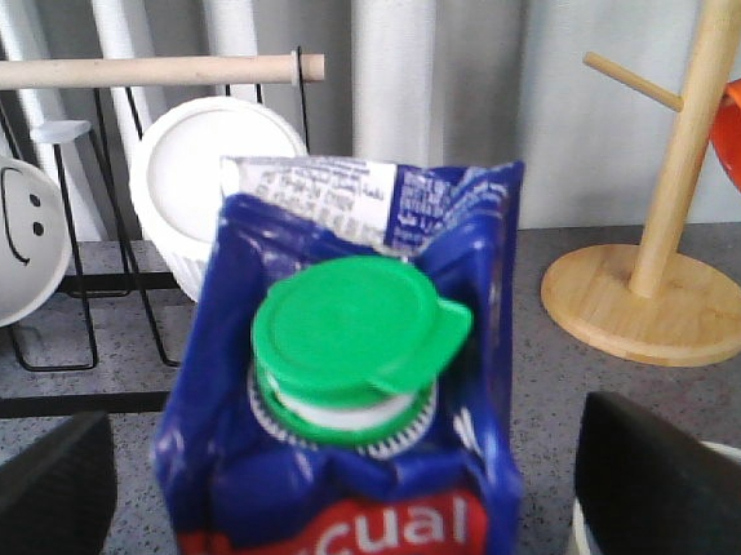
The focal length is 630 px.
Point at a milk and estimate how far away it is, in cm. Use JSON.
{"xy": [337, 516], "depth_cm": 8.3}
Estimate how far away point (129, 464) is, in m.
0.326
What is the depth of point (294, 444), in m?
0.085
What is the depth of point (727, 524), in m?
0.069
